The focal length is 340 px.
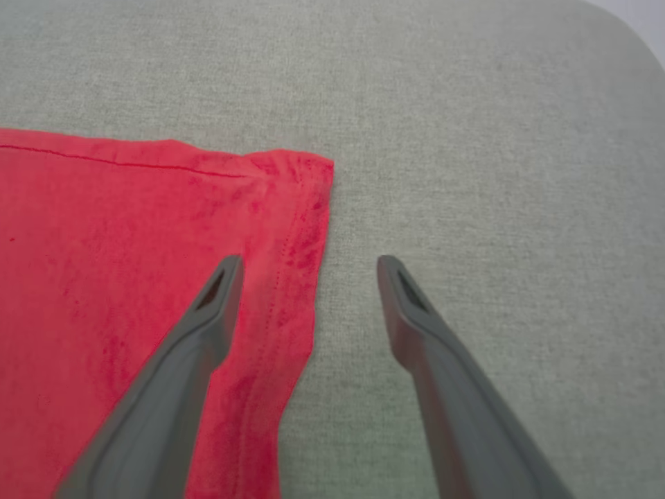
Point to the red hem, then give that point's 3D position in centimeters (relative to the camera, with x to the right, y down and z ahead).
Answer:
(307,229), at (-1.2, -0.9, 15.3)

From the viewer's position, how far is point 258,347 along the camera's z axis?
133mm

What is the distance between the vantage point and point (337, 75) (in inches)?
8.19

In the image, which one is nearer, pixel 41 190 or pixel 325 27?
pixel 41 190

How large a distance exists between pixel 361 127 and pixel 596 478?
0.188 meters

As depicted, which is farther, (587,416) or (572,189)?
(572,189)

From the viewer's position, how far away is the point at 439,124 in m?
0.198

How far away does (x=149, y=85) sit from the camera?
0.624 feet

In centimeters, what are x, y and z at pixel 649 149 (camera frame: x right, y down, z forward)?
(19.3, -6.1, 21.4)

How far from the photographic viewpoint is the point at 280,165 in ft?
0.537

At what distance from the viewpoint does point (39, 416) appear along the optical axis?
11.7 centimetres

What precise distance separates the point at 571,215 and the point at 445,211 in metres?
0.067

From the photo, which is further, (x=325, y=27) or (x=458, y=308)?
(x=325, y=27)

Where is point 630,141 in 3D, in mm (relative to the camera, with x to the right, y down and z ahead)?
(182, -66, 215)

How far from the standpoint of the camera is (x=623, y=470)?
0.448 feet

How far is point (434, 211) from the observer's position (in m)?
0.172

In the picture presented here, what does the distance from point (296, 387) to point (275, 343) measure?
0.019 metres

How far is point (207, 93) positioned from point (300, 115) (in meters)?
0.057
